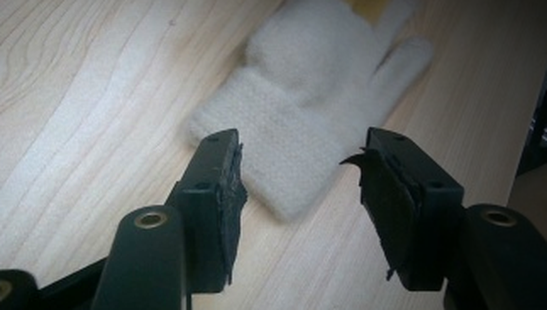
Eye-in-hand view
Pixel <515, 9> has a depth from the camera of 12.0 inches.
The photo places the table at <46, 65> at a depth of 7.5 inches.
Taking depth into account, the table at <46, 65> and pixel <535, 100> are 12.8 inches apart.
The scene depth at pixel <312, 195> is 7.5 inches.
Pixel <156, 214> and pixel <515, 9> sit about 13.6 inches from each other.
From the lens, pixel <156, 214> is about 3.0 inches away.
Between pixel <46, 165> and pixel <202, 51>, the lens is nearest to pixel <46, 165>.
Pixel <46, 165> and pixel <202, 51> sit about 4.0 inches from each other.
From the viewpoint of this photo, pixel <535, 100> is 10.8 inches away.
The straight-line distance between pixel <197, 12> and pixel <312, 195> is 5.1 inches.
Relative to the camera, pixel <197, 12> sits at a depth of 8.8 inches.
